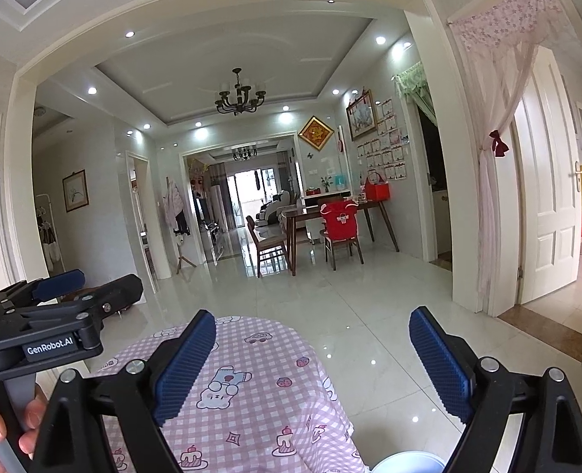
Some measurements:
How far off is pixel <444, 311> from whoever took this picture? About 164.8 centimeters from the camera.
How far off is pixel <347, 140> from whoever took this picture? About 421.5 centimeters from the camera.
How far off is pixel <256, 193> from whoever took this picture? About 527.1 centimeters from the camera.
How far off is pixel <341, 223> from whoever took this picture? About 301.2 centimeters from the camera.
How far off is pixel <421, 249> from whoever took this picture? About 274.3 centimeters from the camera.
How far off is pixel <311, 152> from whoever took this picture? About 471.2 centimeters from the camera.
